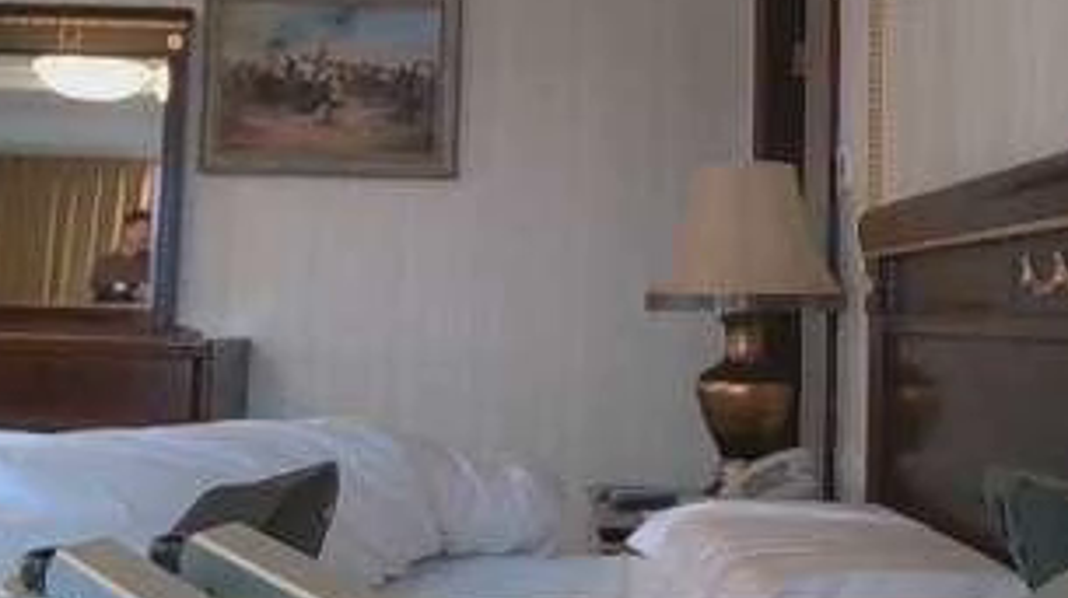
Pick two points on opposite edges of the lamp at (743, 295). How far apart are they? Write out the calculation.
True size ≈ 53.2 cm
Endpoints: (696, 174), (791, 415)
Size in the image = sqrt((791 - 696)^2 + (415 - 174)^2) = 259 px
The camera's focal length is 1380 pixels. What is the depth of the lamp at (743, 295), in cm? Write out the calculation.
Depth = focal length * true size / size in the image = 1380 * 53.2 / 259 = 283.5 cm
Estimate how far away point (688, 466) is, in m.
3.985
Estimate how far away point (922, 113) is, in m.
2.319
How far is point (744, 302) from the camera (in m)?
2.807
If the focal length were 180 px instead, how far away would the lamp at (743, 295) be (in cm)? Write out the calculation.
Depth = focal length * true size / size in the image = 180 * 53.2 / 259 = 37.0 cm
